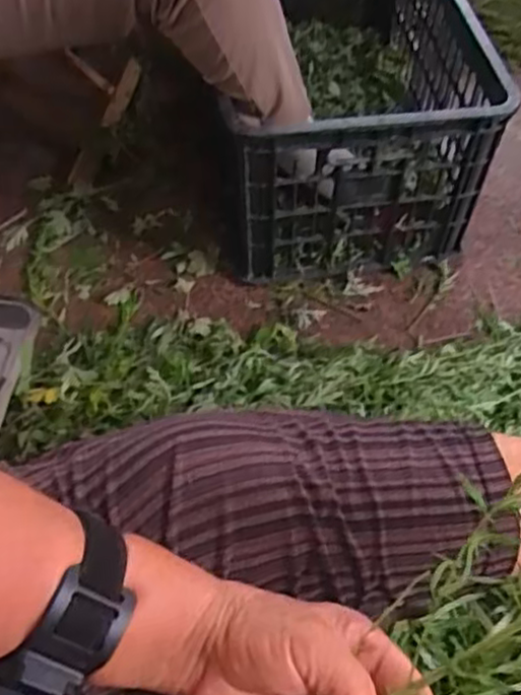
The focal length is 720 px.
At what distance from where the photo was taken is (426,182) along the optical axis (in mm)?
859

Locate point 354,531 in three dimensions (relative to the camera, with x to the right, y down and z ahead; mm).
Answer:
(55, 105, 414)

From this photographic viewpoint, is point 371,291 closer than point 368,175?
No

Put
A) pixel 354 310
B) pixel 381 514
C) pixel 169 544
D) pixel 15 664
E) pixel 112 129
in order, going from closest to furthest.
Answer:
1. pixel 15 664
2. pixel 169 544
3. pixel 381 514
4. pixel 354 310
5. pixel 112 129

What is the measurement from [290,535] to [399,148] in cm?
53.3

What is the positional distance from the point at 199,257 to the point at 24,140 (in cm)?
47.0

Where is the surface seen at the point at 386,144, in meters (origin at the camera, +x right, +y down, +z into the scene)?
(0.140, -0.226, 0.781)

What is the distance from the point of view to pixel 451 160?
0.825 m

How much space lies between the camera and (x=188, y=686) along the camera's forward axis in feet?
1.142

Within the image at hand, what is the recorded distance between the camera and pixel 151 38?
1.161 m

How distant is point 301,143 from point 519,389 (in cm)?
38.9

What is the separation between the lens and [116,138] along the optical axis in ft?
3.675

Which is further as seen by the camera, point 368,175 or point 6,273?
point 6,273

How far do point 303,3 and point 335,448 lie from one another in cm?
92.7

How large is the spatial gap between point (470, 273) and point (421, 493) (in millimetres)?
613

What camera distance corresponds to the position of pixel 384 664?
0.344 meters

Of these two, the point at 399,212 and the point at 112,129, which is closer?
the point at 399,212

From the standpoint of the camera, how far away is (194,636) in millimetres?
341

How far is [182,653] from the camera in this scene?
1.122 ft

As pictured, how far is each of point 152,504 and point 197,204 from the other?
75.2cm

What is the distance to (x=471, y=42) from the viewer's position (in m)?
0.877

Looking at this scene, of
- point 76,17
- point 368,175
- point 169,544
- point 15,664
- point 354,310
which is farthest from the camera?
point 354,310

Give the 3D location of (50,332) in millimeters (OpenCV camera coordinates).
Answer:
(-271, -21, 949)
